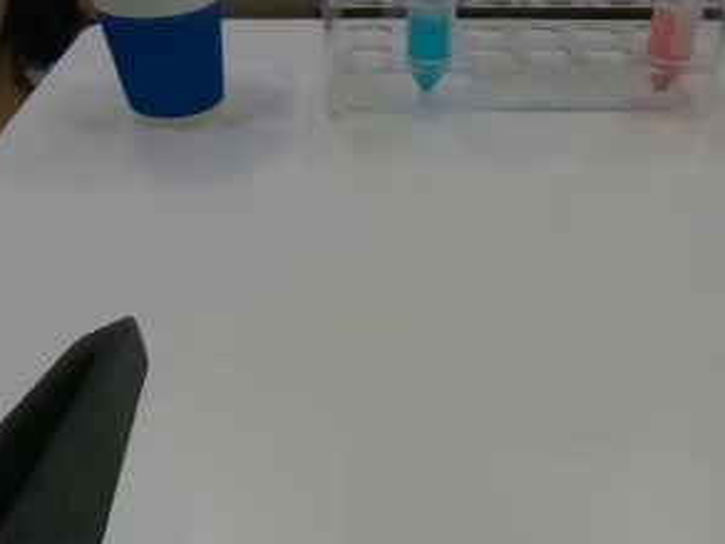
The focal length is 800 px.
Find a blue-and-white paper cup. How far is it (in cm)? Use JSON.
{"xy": [167, 60], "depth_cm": 44.9}
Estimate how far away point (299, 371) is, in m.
0.325
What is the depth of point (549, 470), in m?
0.287
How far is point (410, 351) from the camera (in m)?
0.335
